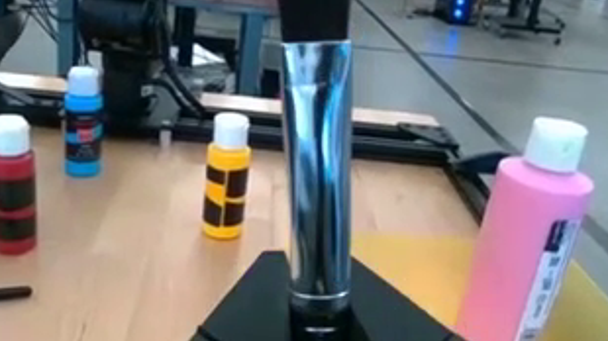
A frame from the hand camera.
- A person stands across from the camera looking straight at it. To that person, is the metal ferrule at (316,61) on the left or right side of the white cap at (556,140)?
= right
- For an observer way out past the white cap at (556,140) and the metal ferrule, facing the camera, which would be the foreground object, the metal ferrule or the white cap at (556,140)?
= the white cap
- If a vertical crop line were drawn between the metal ferrule and the white cap at (556,140), which side, left or right, should you keep to retain the metal ferrule?
= left
- If both were identical tools, which would look larger to this wrist camera, the metal ferrule or the small yellow bottle at (228,157)?
= the metal ferrule
